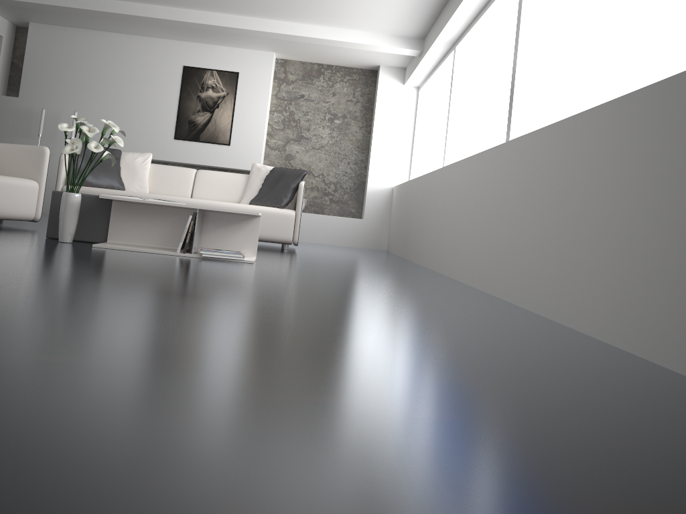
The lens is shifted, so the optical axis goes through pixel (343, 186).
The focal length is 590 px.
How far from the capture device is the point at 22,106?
7.76 m

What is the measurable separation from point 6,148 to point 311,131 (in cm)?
413

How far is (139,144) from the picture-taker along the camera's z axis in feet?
25.7

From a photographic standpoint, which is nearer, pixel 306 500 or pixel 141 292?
pixel 306 500

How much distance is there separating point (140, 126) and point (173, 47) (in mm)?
1157

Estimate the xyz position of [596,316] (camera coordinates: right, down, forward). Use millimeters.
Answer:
(907, 465, 2111)

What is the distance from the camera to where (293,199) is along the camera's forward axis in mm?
5662

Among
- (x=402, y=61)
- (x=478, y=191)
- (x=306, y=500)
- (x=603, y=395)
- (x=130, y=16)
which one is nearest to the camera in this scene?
(x=306, y=500)

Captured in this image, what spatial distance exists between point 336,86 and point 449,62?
2.16 metres

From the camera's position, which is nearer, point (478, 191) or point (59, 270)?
point (59, 270)

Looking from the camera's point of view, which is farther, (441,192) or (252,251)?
(441,192)

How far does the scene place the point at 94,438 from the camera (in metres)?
0.76

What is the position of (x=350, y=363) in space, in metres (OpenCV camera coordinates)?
(0.02, 0.40, 1.32)

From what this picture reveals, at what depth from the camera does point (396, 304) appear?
2444 mm

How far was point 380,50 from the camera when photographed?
689 cm

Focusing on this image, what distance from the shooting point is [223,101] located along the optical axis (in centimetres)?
791

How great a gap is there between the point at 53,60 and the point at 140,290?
6877mm

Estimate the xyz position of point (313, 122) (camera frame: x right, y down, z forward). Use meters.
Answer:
(-0.41, -0.89, 8.24)

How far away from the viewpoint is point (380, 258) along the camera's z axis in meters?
5.83

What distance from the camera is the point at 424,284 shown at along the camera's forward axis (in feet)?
11.6

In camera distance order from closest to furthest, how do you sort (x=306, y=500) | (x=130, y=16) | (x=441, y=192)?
1. (x=306, y=500)
2. (x=441, y=192)
3. (x=130, y=16)

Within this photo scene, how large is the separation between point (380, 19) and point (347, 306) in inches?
183

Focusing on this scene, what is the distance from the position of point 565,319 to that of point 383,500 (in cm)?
189
